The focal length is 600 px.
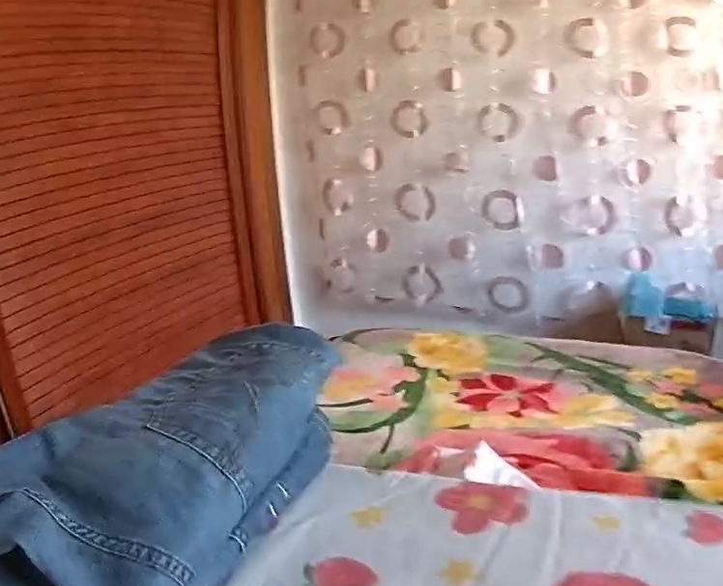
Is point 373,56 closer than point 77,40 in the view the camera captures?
No

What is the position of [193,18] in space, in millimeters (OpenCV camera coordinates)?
(-372, -609, 1179)

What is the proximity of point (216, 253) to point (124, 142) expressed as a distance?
1.141 feet

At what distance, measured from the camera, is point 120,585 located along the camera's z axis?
0.31 metres

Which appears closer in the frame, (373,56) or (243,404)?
(243,404)

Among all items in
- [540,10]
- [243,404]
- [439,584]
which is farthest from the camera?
[540,10]

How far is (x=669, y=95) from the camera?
5.553ft

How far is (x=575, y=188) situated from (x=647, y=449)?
3.808 ft

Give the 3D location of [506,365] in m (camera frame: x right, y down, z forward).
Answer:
(0.332, 0.163, 1.351)

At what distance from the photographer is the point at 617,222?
1.88 m

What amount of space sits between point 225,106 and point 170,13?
0.864 ft

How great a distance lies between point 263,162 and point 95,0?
589 mm

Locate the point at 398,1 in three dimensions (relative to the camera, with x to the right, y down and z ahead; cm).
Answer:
(8.7, -106.0, 198.8)

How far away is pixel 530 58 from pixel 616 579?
1.84 m

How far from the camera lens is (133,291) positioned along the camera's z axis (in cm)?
109.5

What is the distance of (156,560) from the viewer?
0.33m

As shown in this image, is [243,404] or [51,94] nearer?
[243,404]

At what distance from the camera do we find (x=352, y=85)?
7.040 ft

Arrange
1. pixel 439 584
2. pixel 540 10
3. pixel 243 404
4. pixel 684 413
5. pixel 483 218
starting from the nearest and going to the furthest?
1. pixel 439 584
2. pixel 243 404
3. pixel 684 413
4. pixel 540 10
5. pixel 483 218

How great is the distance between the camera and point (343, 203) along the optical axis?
229.5 cm

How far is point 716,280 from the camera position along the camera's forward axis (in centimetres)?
175.0

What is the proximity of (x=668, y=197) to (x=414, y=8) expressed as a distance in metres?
1.08

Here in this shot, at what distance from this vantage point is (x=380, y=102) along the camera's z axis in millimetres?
2122
